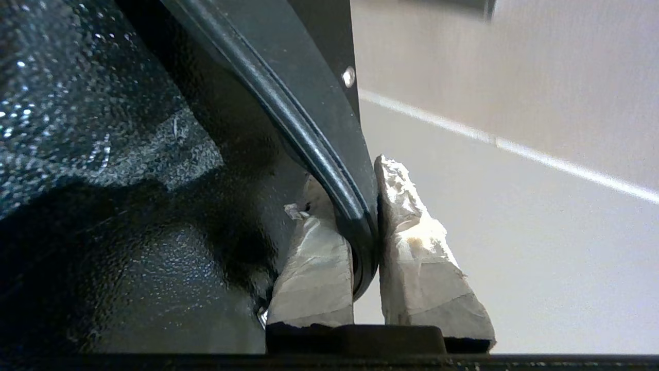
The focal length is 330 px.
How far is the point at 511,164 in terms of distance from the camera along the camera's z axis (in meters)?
0.46

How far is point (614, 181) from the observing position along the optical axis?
1.342 feet

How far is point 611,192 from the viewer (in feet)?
1.36

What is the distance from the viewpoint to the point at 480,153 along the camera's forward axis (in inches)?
18.92

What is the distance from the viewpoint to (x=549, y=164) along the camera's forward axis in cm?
44.2

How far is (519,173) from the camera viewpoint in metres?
0.46
